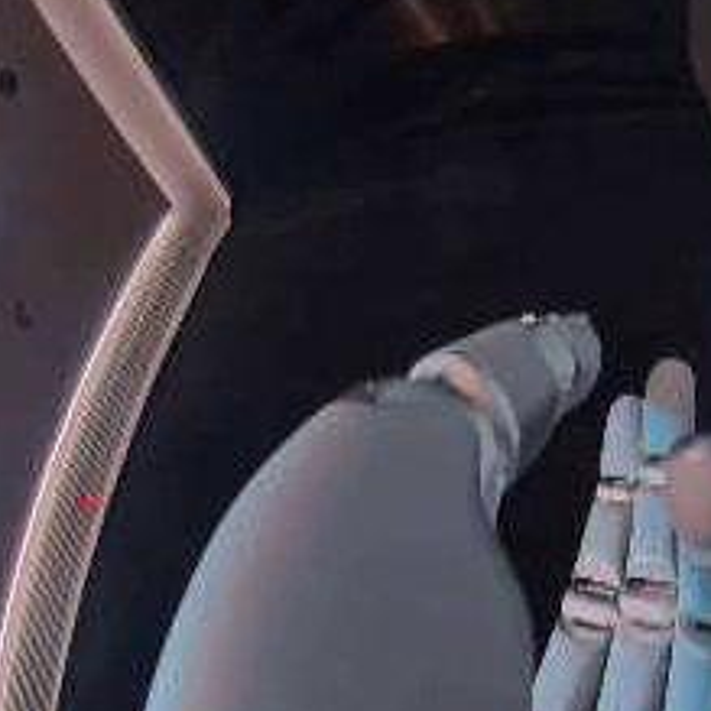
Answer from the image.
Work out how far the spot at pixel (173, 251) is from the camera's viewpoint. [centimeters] Maybe 174 centimeters.
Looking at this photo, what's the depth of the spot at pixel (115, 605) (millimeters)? Maybe 1230 millimeters.
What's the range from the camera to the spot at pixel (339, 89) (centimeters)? Maybe 139 centimeters.
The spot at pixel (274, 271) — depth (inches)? That's 56 inches.
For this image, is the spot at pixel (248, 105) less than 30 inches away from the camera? No.
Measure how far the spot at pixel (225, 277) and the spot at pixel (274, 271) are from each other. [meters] About 0.28 meters.
